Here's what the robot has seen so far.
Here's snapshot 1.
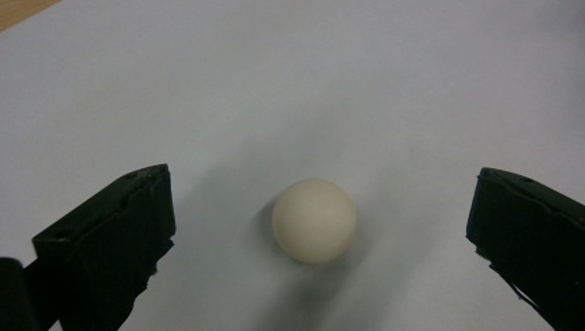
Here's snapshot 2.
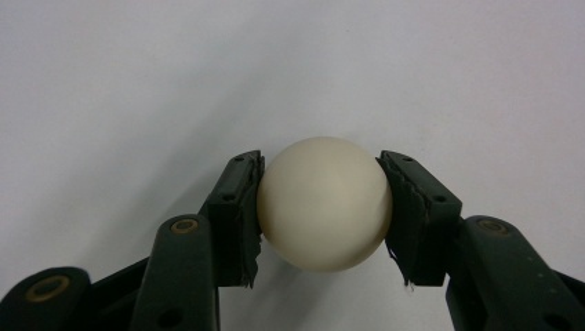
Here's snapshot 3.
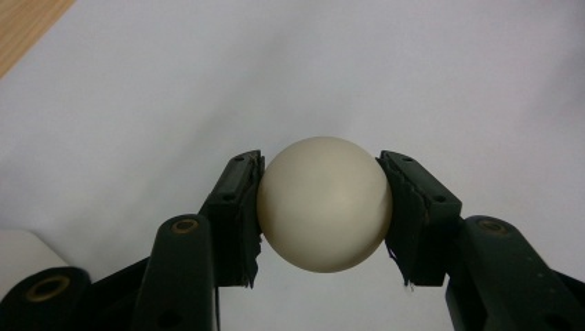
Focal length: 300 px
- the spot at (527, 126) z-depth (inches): 9.3
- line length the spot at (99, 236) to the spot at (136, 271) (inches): 7.8
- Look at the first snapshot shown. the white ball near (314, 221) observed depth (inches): 5.1
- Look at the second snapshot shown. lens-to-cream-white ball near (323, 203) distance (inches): 2.7
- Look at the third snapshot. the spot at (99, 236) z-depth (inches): 8.9
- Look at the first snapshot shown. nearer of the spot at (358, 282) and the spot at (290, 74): spot at (358, 282)
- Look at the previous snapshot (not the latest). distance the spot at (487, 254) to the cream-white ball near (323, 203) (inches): 1.3
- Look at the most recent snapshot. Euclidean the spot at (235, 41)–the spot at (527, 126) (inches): 9.7
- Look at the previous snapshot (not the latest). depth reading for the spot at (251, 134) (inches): 5.3
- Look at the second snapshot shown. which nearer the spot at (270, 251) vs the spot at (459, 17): spot at (270, 251)
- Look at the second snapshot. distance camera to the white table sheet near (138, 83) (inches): 5.4
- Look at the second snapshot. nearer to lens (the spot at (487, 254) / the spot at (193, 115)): spot at (487, 254)
